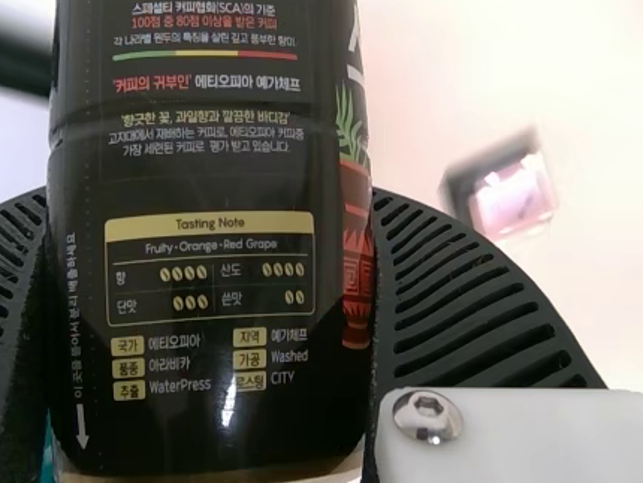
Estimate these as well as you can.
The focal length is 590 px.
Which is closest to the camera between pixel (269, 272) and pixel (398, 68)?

pixel (269, 272)

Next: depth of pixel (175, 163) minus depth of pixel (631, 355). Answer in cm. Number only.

-21.6

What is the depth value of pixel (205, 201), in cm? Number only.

8.5

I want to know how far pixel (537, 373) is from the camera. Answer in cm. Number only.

8.1

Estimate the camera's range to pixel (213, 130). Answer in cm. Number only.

8.6

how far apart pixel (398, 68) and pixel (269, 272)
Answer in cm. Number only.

36.8

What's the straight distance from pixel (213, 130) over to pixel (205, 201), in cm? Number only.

1.1

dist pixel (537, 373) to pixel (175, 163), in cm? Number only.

5.7

